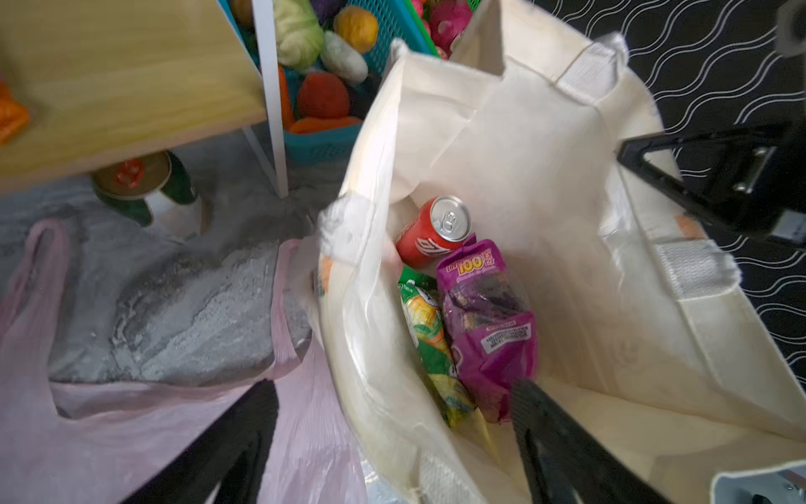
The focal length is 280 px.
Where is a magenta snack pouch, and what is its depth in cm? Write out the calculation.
Location: (488, 316)
Edge pixels: (451, 337), (533, 316)
Apparent size = sqrt((533 - 451)**2 + (337 - 316)**2) = 85 px
Physical size ~ 8.3 cm
Depth = focal length * physical size / apparent size = 280 * 8.3 / 85 = 27.3 cm
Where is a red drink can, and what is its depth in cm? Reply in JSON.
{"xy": [438, 232], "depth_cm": 32.2}
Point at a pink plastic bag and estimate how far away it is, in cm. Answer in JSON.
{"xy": [88, 457], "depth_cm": 25.3}
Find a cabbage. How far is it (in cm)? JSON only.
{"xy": [300, 35], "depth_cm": 37.5}
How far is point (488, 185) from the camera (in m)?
0.327
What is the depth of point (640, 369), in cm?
23.5
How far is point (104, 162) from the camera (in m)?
0.193
